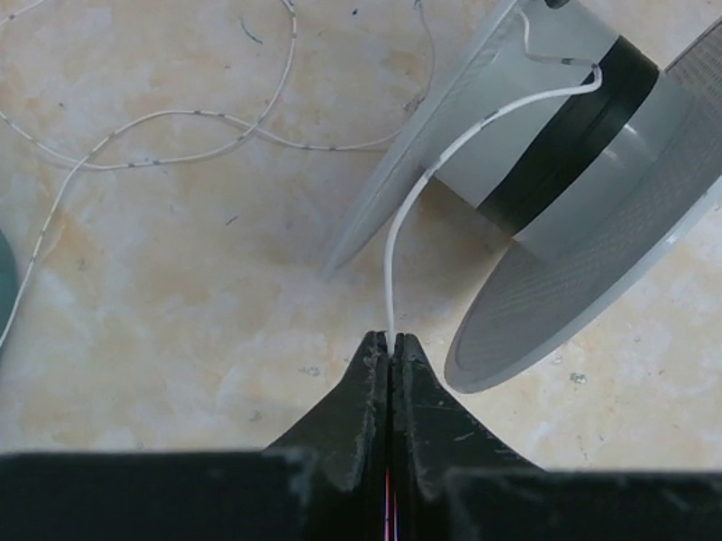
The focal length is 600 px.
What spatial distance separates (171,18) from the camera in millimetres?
332

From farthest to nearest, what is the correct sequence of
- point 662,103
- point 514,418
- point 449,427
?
1. point 514,418
2. point 662,103
3. point 449,427

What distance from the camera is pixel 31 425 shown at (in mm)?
326

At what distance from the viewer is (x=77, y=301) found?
32.8 cm

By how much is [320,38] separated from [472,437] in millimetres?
290

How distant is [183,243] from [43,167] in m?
0.09

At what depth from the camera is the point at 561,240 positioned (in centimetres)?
20.7

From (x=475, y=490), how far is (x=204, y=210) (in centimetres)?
31.2

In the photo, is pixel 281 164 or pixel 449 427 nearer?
pixel 449 427

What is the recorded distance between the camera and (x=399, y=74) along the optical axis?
1.079 feet

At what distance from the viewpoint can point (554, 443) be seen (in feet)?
1.05

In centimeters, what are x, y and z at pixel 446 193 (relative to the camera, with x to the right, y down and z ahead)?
(4.7, -4.2, 32.6)

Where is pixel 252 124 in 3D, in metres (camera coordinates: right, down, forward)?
(-0.059, -0.079, 0.329)

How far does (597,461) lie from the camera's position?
321mm

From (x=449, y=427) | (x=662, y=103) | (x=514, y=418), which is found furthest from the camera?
(x=514, y=418)

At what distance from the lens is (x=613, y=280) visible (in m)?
0.14

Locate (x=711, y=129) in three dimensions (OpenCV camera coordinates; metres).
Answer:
(0.099, -0.040, 0.163)

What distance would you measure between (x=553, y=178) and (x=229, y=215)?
7.28 inches

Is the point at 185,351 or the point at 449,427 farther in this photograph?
the point at 185,351

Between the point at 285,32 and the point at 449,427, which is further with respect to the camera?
the point at 285,32

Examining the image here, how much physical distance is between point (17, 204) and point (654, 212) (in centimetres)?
31.6

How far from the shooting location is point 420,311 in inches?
12.79

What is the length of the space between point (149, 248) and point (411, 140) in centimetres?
19.3
